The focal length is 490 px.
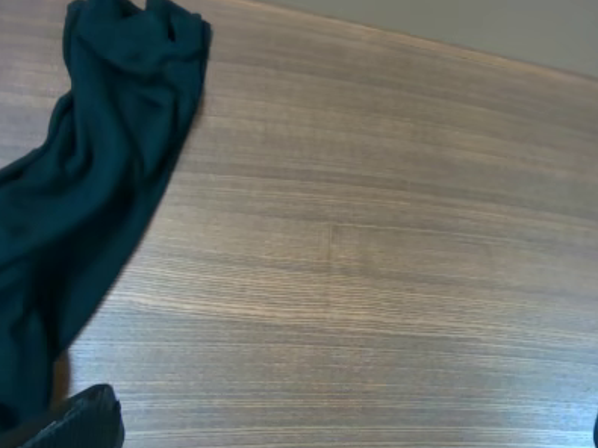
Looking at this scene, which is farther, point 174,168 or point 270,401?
point 174,168

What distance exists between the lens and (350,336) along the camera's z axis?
0.430m

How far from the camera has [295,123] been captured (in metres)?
0.524

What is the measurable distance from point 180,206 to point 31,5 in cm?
27.3

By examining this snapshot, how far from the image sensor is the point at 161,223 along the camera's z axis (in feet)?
1.486

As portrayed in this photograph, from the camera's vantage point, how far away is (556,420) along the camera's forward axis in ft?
1.386

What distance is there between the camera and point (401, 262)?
1.543 feet

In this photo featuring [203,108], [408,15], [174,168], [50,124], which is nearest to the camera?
[50,124]

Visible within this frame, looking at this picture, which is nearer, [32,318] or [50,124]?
[32,318]

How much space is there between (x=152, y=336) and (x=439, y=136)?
364 mm

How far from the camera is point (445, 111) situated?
0.567 meters

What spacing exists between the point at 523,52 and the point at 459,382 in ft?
1.440

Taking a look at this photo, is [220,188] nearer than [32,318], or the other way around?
[32,318]

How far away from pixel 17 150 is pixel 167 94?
136mm

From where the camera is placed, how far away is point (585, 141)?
0.585m

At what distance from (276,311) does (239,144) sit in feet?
0.571

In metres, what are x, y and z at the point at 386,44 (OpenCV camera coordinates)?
(0.109, -0.220, 0.598)

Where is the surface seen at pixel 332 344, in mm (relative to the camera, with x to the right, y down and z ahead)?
(30, 105, 425)

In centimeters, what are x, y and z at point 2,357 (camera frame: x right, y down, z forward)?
(-19.3, 8.9, 34.7)

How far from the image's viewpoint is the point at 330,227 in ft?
1.560

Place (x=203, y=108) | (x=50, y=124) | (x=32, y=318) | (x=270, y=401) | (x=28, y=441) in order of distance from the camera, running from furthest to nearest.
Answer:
(x=203, y=108) > (x=50, y=124) > (x=270, y=401) > (x=32, y=318) > (x=28, y=441)

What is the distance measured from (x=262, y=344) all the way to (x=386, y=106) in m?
0.301

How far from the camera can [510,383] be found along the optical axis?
43.2 centimetres
